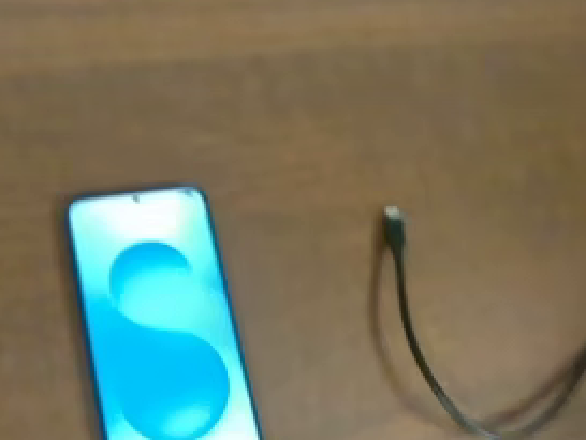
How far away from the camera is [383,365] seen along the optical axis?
0.387m

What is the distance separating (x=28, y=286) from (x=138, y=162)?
3.64 inches

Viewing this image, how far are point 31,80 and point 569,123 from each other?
1.179 ft

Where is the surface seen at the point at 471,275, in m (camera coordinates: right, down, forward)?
(0.104, 0.033, 0.429)

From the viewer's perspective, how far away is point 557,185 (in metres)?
0.480

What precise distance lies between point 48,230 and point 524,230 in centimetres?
29.1

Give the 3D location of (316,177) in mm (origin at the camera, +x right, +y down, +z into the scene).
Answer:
(13, -25, 419)

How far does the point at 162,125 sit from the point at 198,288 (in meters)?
0.101

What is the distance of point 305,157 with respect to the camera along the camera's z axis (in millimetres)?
422

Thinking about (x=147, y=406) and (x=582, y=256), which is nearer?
(x=147, y=406)

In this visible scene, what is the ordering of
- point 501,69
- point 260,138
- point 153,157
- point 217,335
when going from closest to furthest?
point 217,335
point 153,157
point 260,138
point 501,69

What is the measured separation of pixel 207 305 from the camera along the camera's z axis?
35.7 cm

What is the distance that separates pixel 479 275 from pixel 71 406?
24.8cm

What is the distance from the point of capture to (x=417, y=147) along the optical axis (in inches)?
17.83

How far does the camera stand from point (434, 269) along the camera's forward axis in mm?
423

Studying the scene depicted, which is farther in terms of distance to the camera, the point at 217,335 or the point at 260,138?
the point at 260,138

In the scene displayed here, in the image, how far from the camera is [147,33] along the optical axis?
416 mm

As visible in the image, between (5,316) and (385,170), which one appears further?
(385,170)

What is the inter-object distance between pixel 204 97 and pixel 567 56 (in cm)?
27.9

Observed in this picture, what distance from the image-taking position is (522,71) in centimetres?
51.0

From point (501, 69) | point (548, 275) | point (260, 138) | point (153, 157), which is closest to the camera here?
point (153, 157)

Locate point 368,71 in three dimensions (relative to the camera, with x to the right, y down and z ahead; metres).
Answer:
(0.047, -0.096, 0.463)

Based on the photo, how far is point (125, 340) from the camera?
337mm
